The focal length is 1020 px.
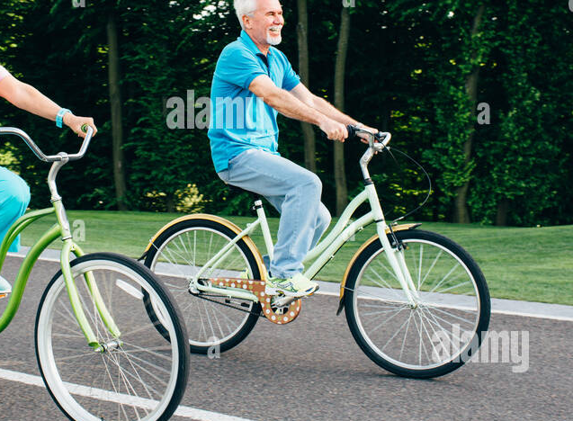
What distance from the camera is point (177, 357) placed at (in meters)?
4.52

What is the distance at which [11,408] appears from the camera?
5.26 meters

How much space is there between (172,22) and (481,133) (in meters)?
8.99

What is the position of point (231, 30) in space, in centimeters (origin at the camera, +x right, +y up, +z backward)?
(-151, 499, -2786)

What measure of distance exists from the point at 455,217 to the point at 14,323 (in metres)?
19.9

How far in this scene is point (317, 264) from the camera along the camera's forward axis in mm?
6199

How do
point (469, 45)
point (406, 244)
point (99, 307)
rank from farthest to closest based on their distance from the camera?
point (469, 45), point (406, 244), point (99, 307)

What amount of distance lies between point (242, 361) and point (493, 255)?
763 centimetres

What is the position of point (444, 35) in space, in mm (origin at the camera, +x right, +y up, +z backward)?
(4076, 4521, -26384)

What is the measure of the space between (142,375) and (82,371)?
0.34 m

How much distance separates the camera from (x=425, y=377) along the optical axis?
6.01 metres

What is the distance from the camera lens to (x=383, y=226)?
237 inches

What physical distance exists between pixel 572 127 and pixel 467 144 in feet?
10.4

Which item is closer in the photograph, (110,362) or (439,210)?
(110,362)

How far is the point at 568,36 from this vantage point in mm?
26373

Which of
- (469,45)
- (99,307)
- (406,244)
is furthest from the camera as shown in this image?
(469,45)

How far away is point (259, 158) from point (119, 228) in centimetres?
1247

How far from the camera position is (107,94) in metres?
32.0

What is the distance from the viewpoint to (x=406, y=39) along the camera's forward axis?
28607 millimetres

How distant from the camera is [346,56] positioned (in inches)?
1047

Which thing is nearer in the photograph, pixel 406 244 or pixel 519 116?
pixel 406 244

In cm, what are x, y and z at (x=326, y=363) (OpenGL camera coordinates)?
(24, -95, -639)

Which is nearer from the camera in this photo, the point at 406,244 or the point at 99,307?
the point at 99,307
